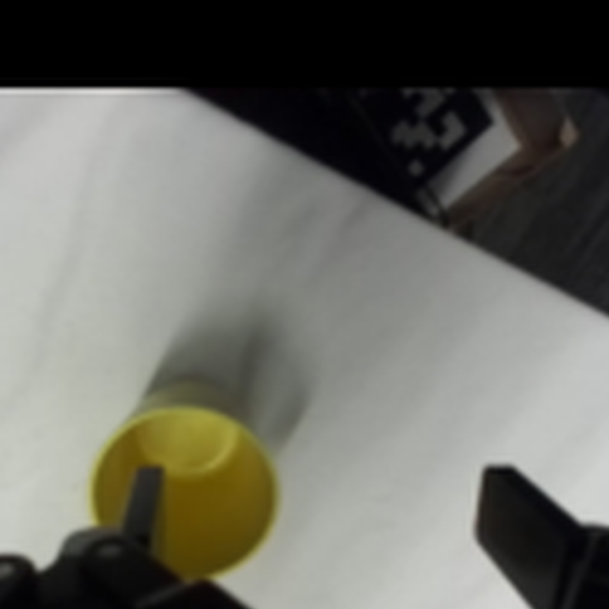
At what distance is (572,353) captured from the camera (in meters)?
0.330

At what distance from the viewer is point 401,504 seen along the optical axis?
326mm

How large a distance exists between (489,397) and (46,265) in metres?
0.240

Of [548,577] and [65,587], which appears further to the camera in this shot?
[548,577]

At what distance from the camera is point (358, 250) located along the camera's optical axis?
12.10 inches

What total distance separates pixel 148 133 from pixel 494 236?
1.185 metres

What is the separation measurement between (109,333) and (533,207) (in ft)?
4.073

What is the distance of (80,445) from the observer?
11.66 inches

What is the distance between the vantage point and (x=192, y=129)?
0.290 metres

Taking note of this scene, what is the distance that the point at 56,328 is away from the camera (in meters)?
0.289

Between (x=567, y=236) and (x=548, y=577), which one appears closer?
(x=548, y=577)

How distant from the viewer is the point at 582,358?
13.04 inches

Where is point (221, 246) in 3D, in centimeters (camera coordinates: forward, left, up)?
(29.7, 4.2, 2.9)

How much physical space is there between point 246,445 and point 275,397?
30 millimetres

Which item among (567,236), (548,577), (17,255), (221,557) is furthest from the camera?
(567,236)

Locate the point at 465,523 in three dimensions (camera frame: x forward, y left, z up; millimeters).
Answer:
(333, -91, -124)

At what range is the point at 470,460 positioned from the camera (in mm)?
329

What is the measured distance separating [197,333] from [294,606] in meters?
0.172

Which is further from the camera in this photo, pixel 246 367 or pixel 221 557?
pixel 246 367

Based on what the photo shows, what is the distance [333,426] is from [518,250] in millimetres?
1165

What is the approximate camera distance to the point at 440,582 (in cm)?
33.6

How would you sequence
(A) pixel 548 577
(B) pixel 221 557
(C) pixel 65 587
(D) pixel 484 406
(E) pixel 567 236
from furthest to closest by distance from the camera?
(E) pixel 567 236
(D) pixel 484 406
(B) pixel 221 557
(A) pixel 548 577
(C) pixel 65 587

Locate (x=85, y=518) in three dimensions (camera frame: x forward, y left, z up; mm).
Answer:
(301, 121, -118)
